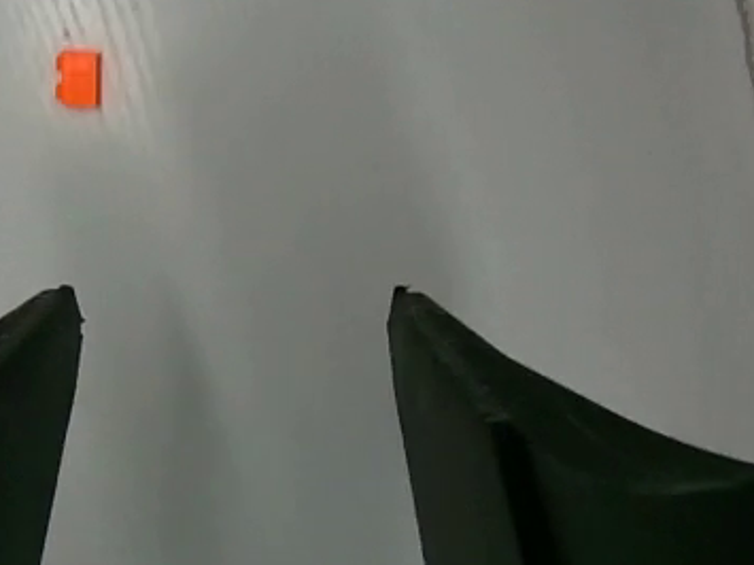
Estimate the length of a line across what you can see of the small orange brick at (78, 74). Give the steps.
True size ≈ 1.6 cm
Edge pixels: (78, 49), (78, 107)
Size in the image = 107 − 49 = 58 px
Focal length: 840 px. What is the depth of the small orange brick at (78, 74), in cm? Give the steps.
Depth = focal length × true size / size in the image = 840 × 1.6 / 58 = 23.2 cm
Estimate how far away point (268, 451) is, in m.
0.259
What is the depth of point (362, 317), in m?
0.257
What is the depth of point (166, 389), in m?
0.253
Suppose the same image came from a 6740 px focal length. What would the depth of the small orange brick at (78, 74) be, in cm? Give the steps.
Depth = focal length × true size / size in the image = 6740 × 1.6 / 58 = 185.9 cm
